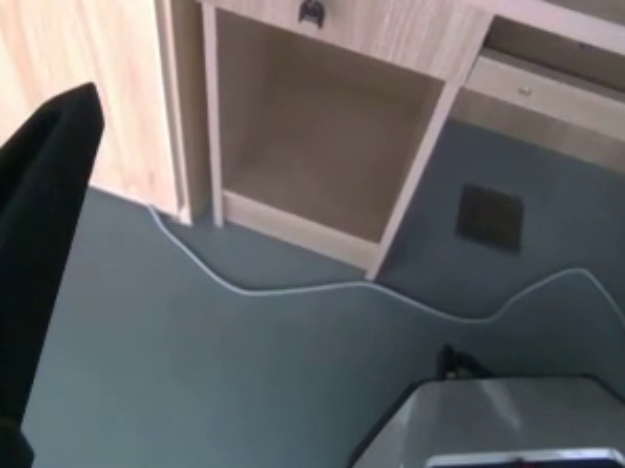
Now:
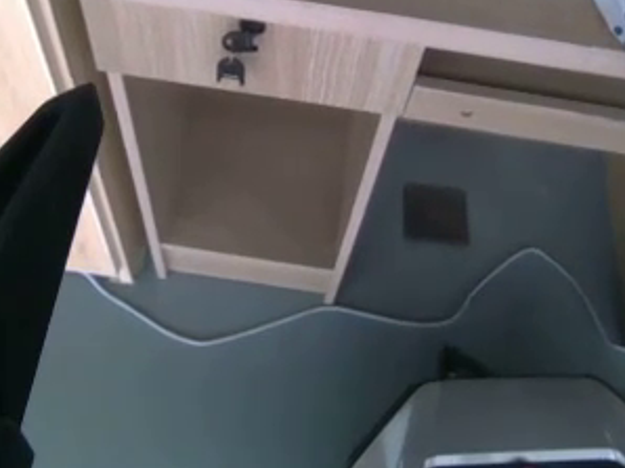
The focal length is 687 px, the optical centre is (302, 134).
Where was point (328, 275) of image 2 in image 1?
[372, 250]
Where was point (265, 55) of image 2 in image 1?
[345, 4]
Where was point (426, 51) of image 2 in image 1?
[494, 20]
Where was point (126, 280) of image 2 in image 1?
[186, 221]
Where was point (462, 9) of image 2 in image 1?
out of view
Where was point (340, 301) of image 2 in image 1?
[381, 280]
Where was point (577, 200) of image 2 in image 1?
out of view
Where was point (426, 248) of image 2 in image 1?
[475, 248]
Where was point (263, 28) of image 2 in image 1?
out of view
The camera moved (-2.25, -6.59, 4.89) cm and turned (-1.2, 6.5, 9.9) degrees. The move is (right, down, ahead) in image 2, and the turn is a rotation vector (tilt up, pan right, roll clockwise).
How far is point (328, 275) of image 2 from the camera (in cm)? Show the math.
Match in image 1: (372, 250)
Lens distortion: small
Without the rotation = (372, 250) rotated by (1.2, -6.5, -9.9) degrees = (312, 228)
Parallax in y = 228 - 275 = -47 px
Pixels from centre = 228 - 134 = 94 px
Depth = (focal length * move down - pixels from centre * move ahead) / parallax = (687 * (-6.59) - 94 * 4.89) / (-47) = (-4527.33 - 459.66) / (-47) = -4986.99 / (-47) = 106.1 cm
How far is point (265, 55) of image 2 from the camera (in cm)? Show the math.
Match in image 1: (345, 4)
Lens distortion: small
Without the rotation = (345, 4) rotated by (1.2, -6.5, -9.9) degrees = (243, -10)
Parallax in y = -10 - 55 = -65 px
Pixels from centre = -10 - 134 = -144 px
Depth = (focal length * move down - pixels from centre * move ahead) / parallax = (687 * (-6.59) - (-144) * 4.89) / (-65) = (-4527.33 - (-704.16)) / (-65) = -3823.17 / (-65) = 58.8 cm
